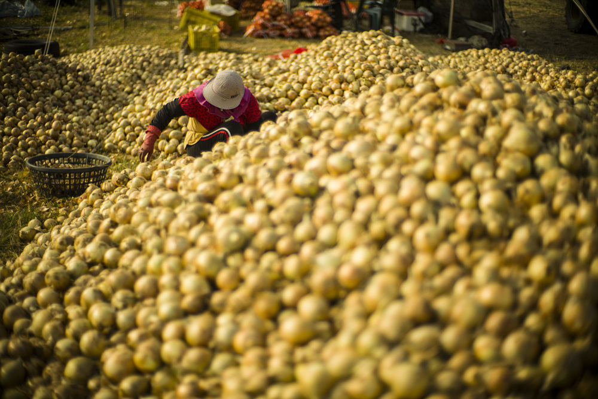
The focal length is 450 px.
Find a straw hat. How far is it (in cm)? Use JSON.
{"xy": [225, 90], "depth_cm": 301.1}
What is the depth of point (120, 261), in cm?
186.2
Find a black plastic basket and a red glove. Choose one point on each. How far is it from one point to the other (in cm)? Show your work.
Black plastic basket: pixel (67, 172), depth ≈ 303.0 cm
Red glove: pixel (149, 143), depth ≈ 310.1 cm
Offset in the image plane ≈ 56.6 cm
Depth offset = 310.1 − 303.0 = 7.1 cm
Total distance = √(offset in the image plane² + depth offset²) = √(56.6² + 7.1²) = 57.0 cm
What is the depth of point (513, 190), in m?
1.609
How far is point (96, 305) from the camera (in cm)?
173.7
